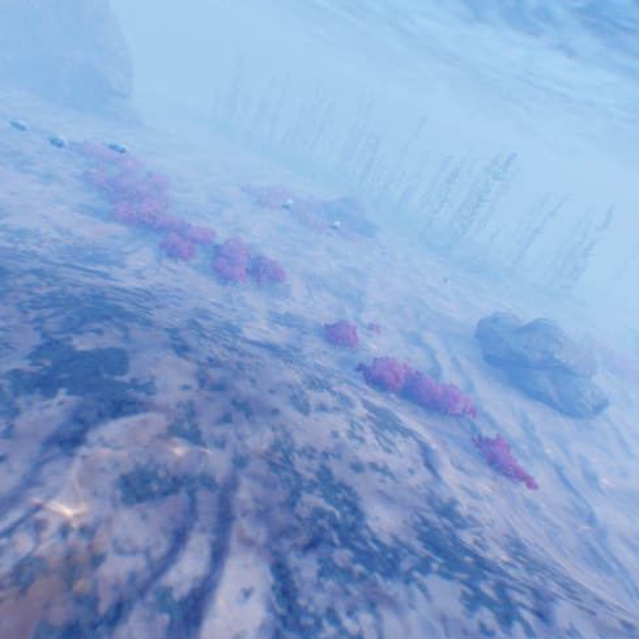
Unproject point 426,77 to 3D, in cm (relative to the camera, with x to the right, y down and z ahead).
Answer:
(1124, -2546, 4337)

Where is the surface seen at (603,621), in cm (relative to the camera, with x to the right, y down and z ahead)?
(270, 287, 411)

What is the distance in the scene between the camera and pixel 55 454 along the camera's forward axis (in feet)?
13.2

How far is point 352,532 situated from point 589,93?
30.9m

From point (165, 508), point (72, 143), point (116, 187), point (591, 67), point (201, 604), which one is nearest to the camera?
point (201, 604)

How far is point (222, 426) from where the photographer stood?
5331 millimetres

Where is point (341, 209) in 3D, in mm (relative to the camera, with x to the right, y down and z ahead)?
(1395, -7006, 26398)

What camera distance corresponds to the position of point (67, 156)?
1759 cm

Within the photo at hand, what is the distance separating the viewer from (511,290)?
29967 millimetres

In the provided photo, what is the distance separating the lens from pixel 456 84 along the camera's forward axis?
40.0 metres

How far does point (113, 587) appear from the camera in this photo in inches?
135

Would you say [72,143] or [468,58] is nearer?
[72,143]

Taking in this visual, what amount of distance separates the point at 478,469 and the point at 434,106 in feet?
221

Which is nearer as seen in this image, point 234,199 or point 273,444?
point 273,444

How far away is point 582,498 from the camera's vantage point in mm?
9959

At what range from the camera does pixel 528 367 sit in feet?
50.0

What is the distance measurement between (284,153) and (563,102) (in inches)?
997

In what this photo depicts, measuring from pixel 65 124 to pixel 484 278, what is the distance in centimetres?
2746

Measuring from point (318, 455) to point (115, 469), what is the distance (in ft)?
8.88

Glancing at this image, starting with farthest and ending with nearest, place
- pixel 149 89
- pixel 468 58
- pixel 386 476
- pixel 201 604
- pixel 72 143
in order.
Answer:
pixel 149 89 > pixel 468 58 > pixel 72 143 > pixel 386 476 > pixel 201 604

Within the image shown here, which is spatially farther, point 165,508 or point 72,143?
point 72,143

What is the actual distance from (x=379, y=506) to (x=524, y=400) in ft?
35.7

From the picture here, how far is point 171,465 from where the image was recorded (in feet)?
14.8
